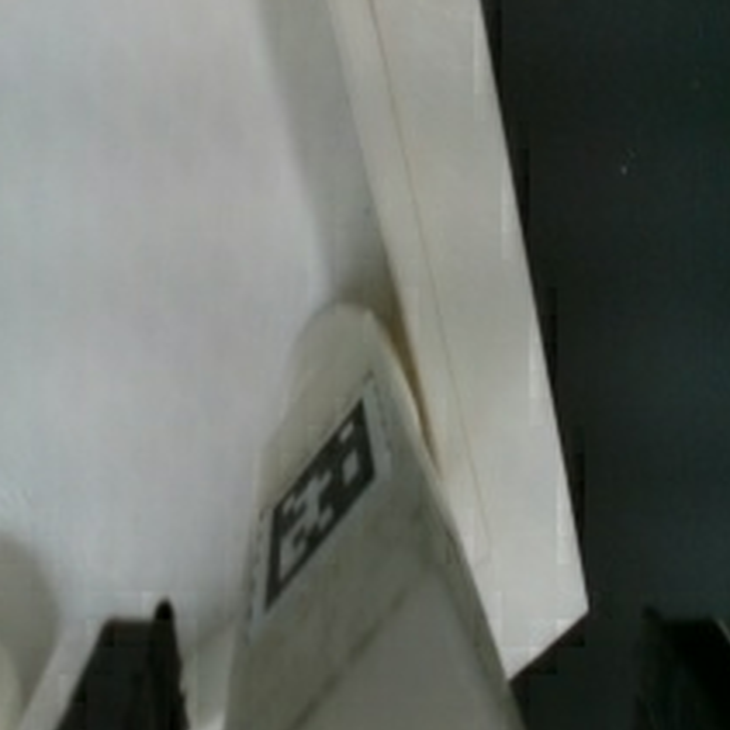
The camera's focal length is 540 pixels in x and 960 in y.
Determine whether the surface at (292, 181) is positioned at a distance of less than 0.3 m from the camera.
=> yes
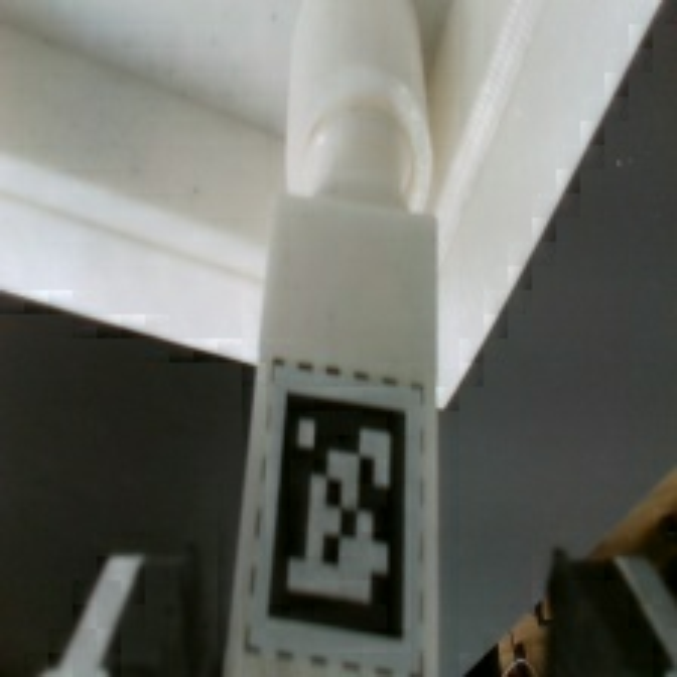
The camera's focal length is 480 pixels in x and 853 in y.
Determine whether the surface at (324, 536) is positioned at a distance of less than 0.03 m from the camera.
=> no
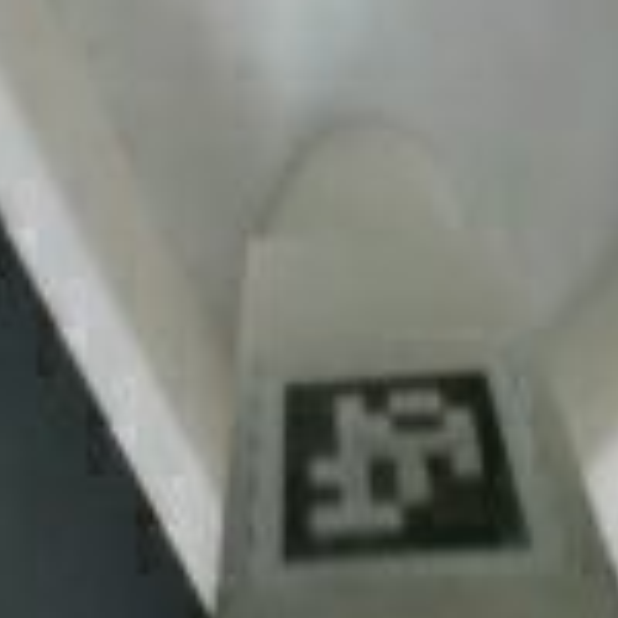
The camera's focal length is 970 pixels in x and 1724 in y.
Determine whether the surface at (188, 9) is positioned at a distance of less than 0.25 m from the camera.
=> yes
